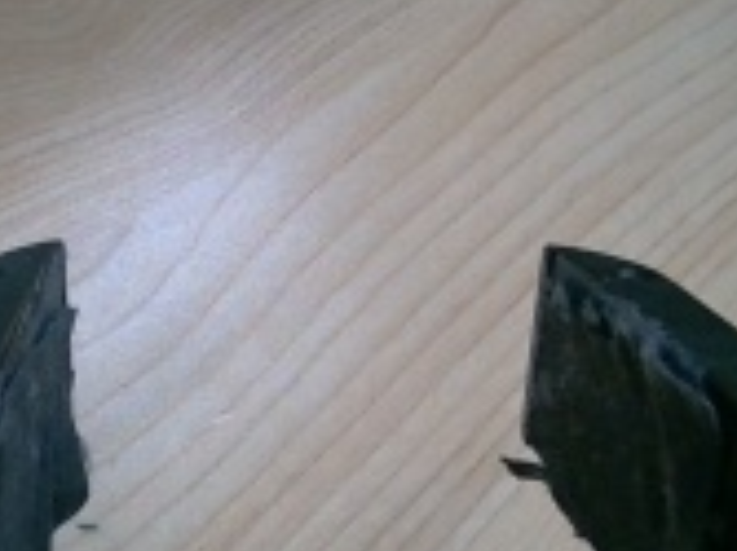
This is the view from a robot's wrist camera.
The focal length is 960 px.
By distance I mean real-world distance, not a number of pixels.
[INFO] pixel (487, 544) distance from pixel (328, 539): 0.03 m
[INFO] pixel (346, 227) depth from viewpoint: 0.18 m
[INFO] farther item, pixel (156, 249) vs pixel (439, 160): pixel (439, 160)
